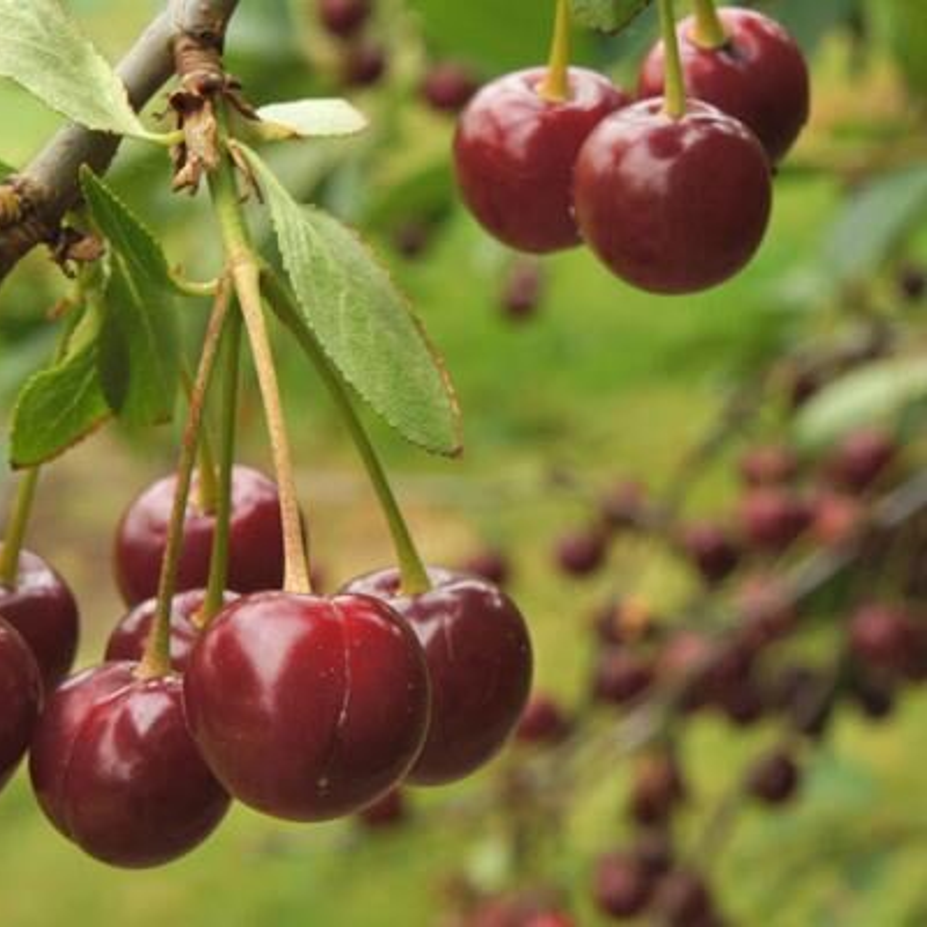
- What's the actual width across the ripe cherry seen at column 309, row 703? In cm, please. Number only.
= 2
- real length of the cherry stem seen at column 265, row 369? In cm, please. Number only.
= 4
- camera to the cherry stem seen at column 265, row 369 distance pls
In cm, please. Number only.
= 31
